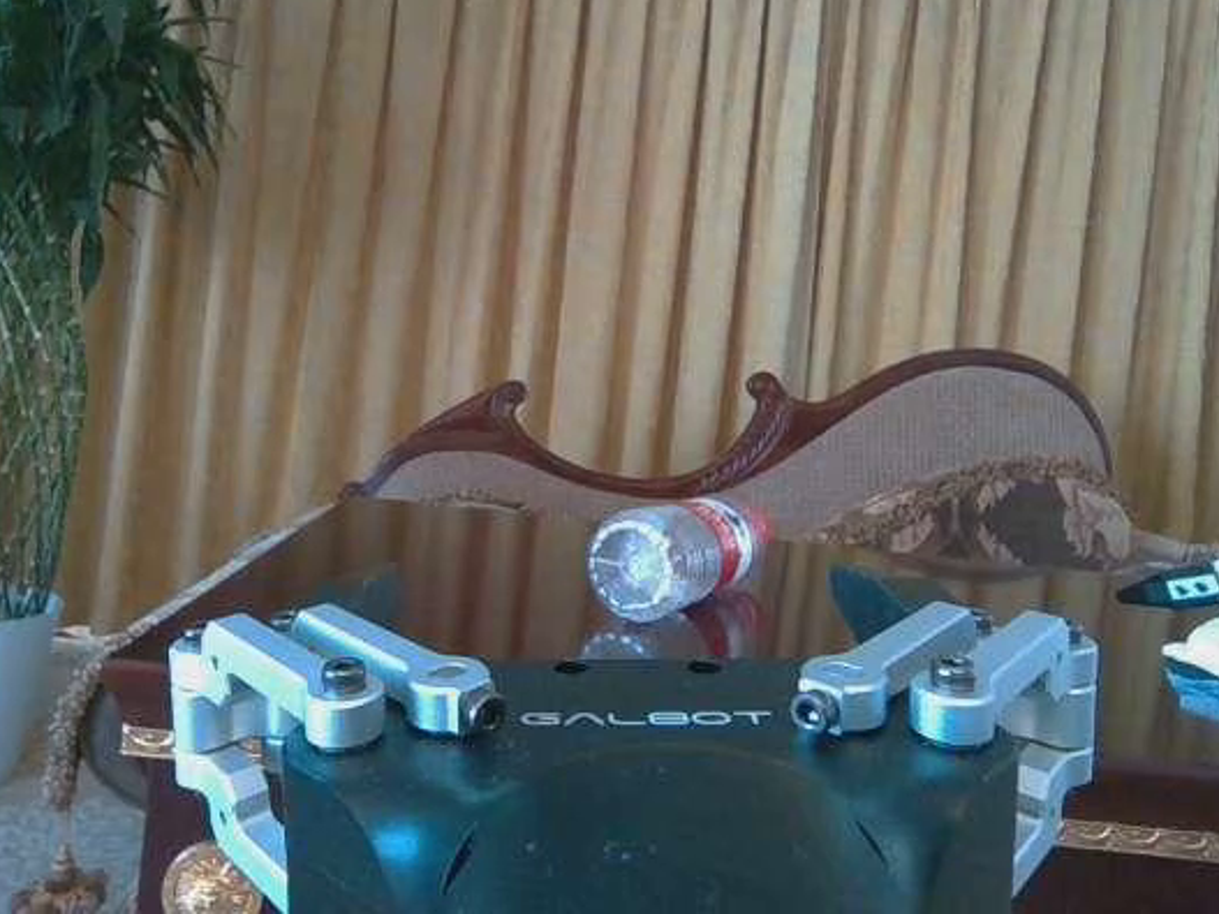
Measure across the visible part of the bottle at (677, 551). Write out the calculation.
True size ≈ 5.8 cm
Opposite edges: (660, 508), (697, 600)
Size in the image = √((697 − 660)² + (600 − 508)²) = 99 px
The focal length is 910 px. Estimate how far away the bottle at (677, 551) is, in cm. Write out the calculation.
Distance = focal length × true size ÷ size in the image = 910 × 5.8 ÷ 99 = 53.3 cm
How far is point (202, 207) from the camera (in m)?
2.493
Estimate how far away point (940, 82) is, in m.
2.596
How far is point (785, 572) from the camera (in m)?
0.673
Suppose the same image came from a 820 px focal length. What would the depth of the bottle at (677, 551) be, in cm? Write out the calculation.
Distance = focal length × true size ÷ size in the image = 820 × 5.8 ÷ 99 = 48.0 cm
